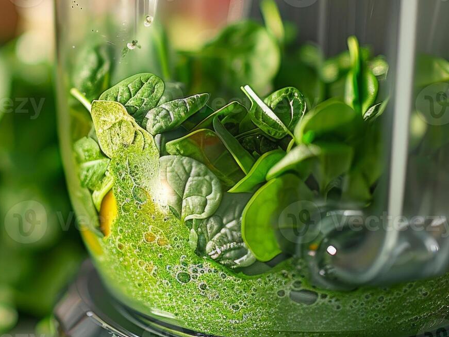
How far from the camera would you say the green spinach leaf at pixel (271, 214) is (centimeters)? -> ~38.6 cm.
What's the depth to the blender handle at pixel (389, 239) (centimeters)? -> ~38.2 cm.
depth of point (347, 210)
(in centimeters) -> ~39.2 cm.
